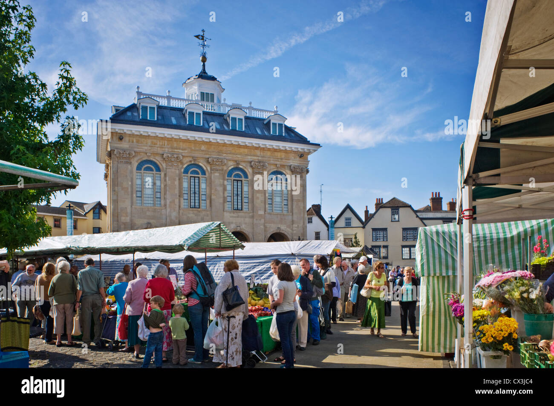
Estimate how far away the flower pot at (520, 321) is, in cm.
529.3
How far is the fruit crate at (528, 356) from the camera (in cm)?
448.8
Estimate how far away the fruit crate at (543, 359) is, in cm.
411.7
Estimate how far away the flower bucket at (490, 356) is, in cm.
510.5
